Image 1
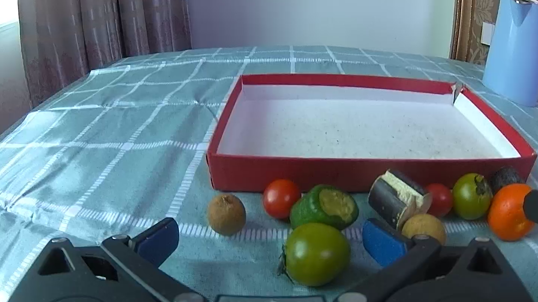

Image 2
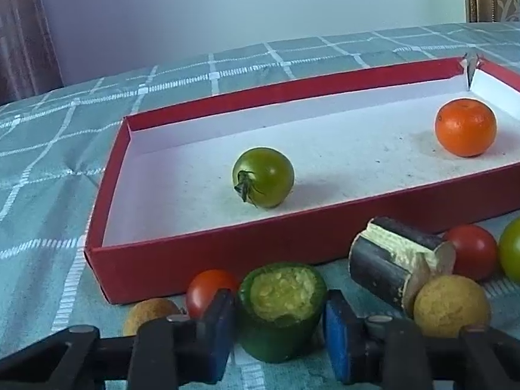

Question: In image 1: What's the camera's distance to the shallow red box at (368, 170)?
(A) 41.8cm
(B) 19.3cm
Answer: (B)

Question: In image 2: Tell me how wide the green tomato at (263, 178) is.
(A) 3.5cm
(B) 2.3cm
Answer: (A)

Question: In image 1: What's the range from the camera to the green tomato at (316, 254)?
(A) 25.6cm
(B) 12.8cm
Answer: (B)

